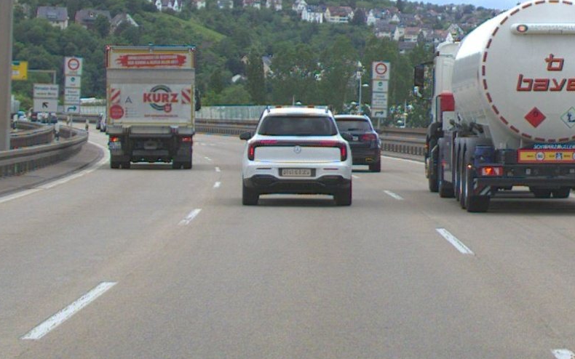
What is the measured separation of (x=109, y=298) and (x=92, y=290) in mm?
901

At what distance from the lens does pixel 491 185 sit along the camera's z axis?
39872mm

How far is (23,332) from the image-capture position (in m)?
17.6

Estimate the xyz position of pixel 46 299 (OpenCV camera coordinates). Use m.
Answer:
(-2.00, 0.99, 20.87)

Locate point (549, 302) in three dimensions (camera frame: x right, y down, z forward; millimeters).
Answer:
(2190, 1027, 20812)

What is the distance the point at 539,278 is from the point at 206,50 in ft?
155

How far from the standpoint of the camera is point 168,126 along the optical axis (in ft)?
233

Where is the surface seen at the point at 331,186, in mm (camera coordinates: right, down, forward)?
(725, 107, 41207)

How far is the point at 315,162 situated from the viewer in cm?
4100

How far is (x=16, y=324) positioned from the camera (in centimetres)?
1840

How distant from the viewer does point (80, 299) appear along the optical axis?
20836 millimetres

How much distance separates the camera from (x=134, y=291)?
2175cm

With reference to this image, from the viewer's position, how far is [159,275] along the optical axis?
23940 millimetres

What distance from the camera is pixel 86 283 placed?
22.8 metres
